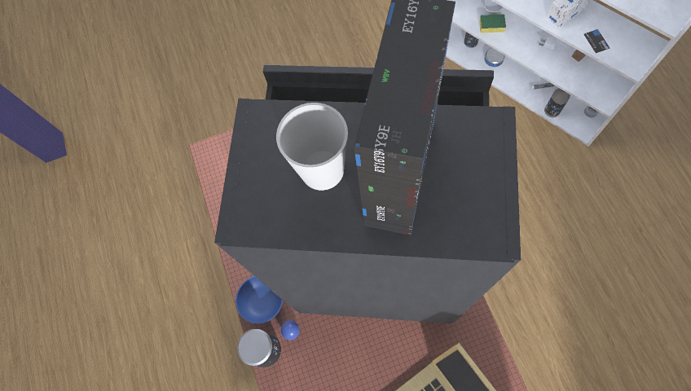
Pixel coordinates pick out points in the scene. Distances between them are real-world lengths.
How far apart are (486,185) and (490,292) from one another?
4.860 ft

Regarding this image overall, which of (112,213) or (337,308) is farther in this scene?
(112,213)

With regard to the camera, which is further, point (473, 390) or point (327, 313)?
point (327, 313)

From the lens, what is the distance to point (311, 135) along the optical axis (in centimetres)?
63.1

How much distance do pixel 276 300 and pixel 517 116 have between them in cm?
149.6

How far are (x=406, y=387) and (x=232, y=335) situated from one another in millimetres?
1069

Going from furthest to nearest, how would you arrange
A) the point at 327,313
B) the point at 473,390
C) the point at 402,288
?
the point at 327,313, the point at 473,390, the point at 402,288

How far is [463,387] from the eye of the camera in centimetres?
105.8

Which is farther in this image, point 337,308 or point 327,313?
point 327,313

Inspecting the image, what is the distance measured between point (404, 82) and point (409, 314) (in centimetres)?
75.0

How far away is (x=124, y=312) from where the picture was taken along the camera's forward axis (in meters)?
2.091

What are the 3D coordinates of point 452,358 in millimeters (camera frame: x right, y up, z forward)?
(209, -317, 1020)

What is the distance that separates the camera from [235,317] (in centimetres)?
205.2

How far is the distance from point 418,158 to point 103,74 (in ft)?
8.094

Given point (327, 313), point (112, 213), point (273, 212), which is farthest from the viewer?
point (112, 213)

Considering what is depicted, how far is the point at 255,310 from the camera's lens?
48.10 inches

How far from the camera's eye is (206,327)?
6.714ft

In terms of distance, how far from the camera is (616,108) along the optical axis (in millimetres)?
1905

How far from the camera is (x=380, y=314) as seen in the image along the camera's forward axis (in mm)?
1123

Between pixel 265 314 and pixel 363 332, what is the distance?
0.231 meters

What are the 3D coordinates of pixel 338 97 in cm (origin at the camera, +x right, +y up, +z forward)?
(-1.0, 14.5, 77.2)

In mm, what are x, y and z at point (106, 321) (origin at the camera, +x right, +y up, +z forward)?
(-953, -502, 2084)

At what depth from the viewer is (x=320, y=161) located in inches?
25.98
